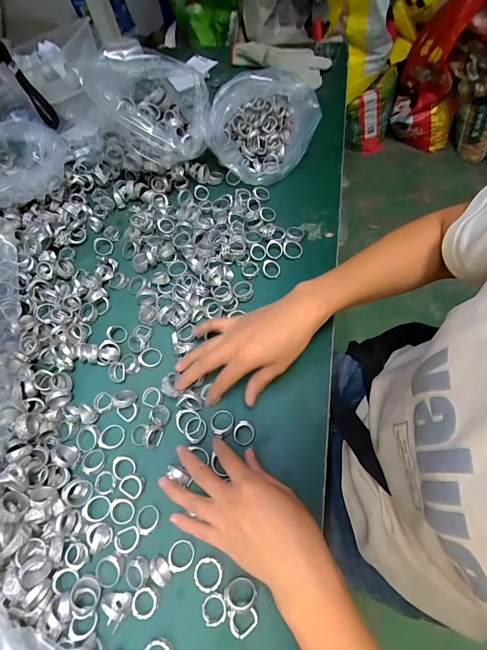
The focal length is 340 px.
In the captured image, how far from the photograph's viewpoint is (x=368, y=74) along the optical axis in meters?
1.409

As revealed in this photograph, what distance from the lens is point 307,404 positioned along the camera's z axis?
37.0 cm

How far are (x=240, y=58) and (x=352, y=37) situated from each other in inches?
30.15

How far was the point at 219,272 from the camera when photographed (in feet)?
1.409

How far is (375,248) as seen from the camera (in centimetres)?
38.5

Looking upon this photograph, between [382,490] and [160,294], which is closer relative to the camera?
[382,490]

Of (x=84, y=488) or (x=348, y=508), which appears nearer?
(x=84, y=488)

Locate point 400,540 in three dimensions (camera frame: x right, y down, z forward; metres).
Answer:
(0.166, 0.226, 0.354)

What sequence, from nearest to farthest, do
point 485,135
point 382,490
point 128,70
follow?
point 382,490 < point 128,70 < point 485,135

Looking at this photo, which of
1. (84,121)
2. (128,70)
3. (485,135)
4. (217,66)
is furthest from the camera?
(485,135)

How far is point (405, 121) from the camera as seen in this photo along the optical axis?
1500 mm

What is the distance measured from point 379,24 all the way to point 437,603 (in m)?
1.641

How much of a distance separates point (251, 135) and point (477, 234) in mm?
344

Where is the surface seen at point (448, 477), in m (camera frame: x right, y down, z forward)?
(0.137, 0.102, 0.225)

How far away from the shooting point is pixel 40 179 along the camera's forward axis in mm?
489

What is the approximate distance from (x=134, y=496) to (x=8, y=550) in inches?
4.23

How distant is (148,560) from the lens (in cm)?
31.6

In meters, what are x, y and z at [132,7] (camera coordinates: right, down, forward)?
(-0.557, -1.586, 1.682)

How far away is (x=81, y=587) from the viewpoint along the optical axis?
303mm

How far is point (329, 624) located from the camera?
0.228 m

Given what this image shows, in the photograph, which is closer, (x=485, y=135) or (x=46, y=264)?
(x=46, y=264)

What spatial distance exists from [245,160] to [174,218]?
14.0 centimetres

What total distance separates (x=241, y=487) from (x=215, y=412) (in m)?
0.106
